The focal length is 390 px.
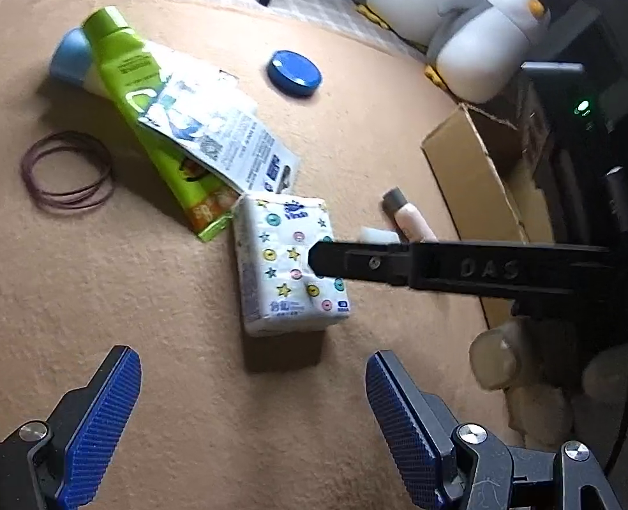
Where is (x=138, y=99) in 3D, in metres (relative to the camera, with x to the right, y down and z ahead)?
(-0.097, -0.088, 0.194)

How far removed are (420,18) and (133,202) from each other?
0.500 m

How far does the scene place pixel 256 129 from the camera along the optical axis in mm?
246

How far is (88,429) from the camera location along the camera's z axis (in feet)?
0.233

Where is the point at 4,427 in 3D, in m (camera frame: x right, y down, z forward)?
(-0.133, 0.079, 0.121)

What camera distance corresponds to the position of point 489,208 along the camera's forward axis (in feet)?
1.053

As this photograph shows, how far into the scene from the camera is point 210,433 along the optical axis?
6.85 inches

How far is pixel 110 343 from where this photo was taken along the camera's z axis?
16.6cm

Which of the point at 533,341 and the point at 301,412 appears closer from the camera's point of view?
the point at 533,341

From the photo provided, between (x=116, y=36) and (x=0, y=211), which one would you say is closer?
(x=0, y=211)

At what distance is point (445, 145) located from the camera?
36.2 cm

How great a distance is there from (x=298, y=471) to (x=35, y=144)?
238 millimetres

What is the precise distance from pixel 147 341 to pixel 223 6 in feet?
1.115

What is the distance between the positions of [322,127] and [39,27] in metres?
0.251

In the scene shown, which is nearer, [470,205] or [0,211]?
[0,211]

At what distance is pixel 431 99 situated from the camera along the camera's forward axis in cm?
47.1

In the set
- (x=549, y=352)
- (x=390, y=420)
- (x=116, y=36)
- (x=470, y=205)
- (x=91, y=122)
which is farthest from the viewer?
(x=470, y=205)

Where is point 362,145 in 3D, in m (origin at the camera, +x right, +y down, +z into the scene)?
(0.045, -0.096, 0.337)

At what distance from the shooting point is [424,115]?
43.5 centimetres

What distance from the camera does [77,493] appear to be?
0.194ft

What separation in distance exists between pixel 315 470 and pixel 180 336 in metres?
0.104

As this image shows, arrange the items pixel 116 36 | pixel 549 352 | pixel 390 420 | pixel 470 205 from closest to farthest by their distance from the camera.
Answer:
pixel 390 420, pixel 549 352, pixel 116 36, pixel 470 205

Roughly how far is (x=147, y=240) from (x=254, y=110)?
122mm
